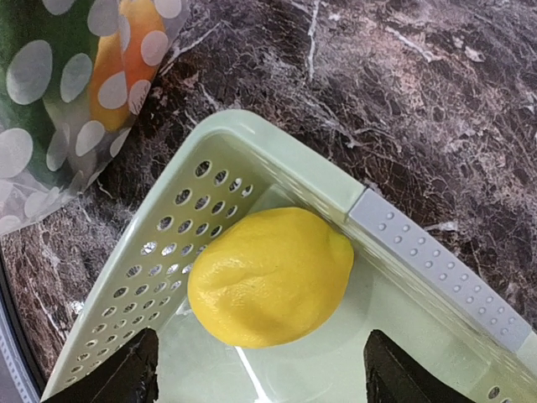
(1) what's the in-plane offset to the lemon at column 267, row 283 from the tool tip's line
Solution: right: 0.2 cm / up: 0.9 cm
